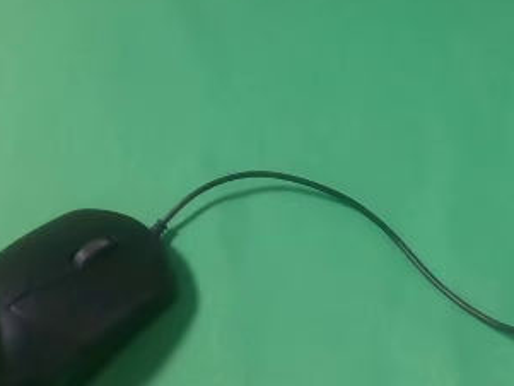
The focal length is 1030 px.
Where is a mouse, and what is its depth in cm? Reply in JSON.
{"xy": [84, 282], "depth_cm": 38.5}
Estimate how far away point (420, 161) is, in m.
0.444
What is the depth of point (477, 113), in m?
0.459
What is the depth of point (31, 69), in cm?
50.3
